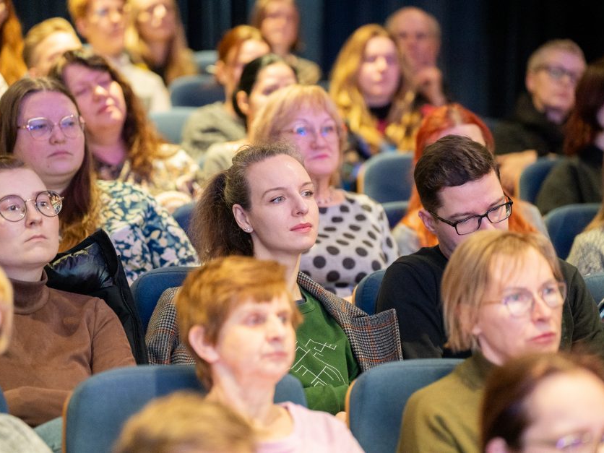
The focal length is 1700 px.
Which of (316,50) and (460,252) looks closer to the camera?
(460,252)

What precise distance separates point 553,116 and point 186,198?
2.75 metres

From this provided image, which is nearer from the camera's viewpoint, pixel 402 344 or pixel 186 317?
pixel 186 317

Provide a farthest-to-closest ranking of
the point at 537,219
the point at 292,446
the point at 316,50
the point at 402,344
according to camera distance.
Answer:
the point at 316,50
the point at 537,219
the point at 402,344
the point at 292,446

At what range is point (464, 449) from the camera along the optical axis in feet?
10.1

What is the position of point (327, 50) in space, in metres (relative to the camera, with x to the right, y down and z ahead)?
(0.17, -1.15, 11.09)

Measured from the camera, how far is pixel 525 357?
279 cm

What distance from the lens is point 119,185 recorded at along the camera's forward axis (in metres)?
5.34

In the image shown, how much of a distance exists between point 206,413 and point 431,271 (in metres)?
1.99

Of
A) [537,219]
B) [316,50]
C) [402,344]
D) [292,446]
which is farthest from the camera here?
[316,50]

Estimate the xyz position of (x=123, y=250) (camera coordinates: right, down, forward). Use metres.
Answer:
(-0.54, 0.07, 5.14)

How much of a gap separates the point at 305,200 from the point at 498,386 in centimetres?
156

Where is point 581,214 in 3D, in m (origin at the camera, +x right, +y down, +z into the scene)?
(0.97, -0.04, 5.92)

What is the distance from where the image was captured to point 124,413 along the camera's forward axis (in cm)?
310

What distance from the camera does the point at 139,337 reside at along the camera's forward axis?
401 cm

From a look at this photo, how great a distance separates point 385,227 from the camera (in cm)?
584

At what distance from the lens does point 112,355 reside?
12.7ft

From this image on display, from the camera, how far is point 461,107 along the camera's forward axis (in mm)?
6251

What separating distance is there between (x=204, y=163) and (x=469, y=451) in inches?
147

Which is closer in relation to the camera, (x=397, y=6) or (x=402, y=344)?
(x=402, y=344)

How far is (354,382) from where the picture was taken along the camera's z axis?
338 cm

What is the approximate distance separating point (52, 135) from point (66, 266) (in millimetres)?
994

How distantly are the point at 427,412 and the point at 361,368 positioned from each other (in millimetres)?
1010
